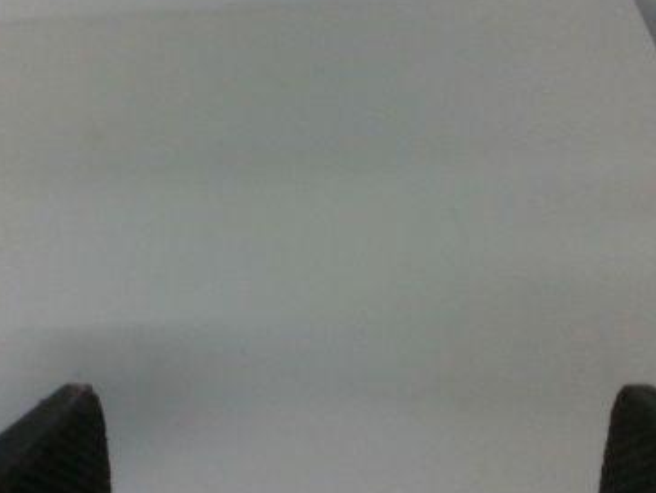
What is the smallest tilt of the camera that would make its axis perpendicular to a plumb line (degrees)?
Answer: About 46 deg
